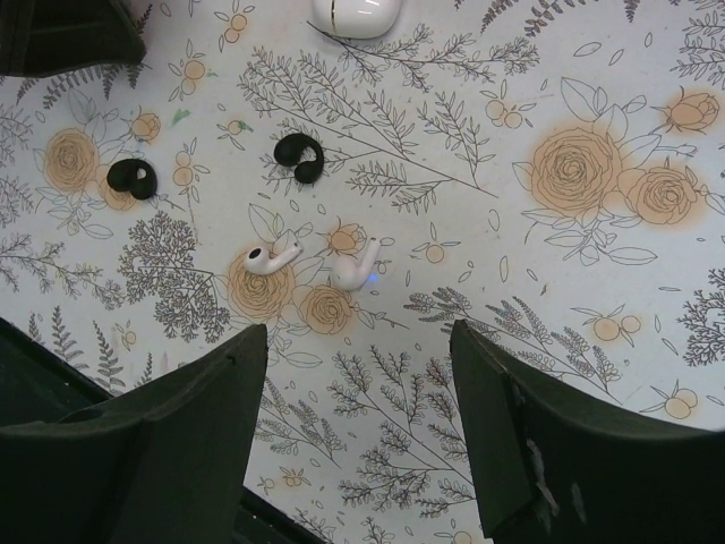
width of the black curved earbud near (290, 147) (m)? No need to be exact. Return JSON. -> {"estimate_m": 0.02}
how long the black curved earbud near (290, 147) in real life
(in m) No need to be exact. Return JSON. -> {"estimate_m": 0.03}
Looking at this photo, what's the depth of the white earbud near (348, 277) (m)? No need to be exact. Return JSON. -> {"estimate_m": 0.23}
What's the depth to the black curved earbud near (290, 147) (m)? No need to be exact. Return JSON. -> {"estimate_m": 0.23}
